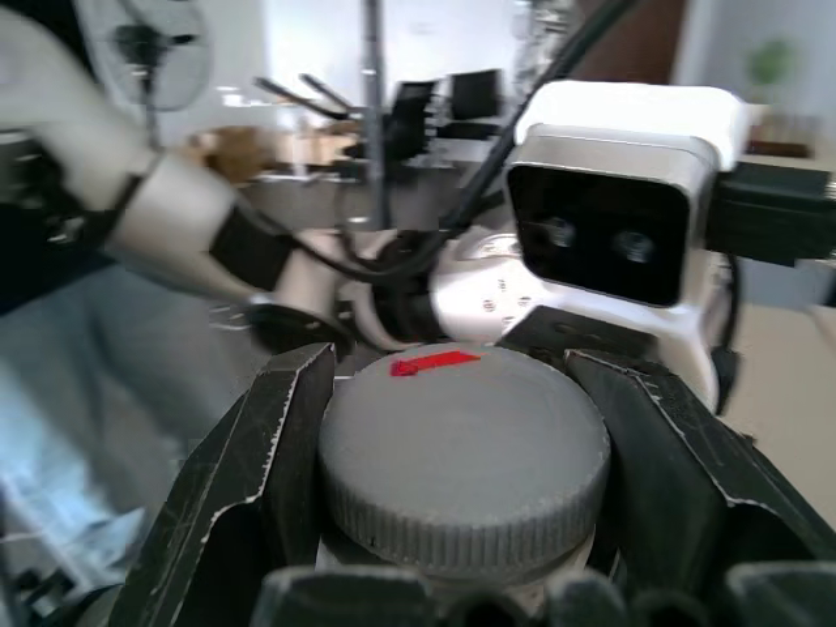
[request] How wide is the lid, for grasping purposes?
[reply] 42 mm
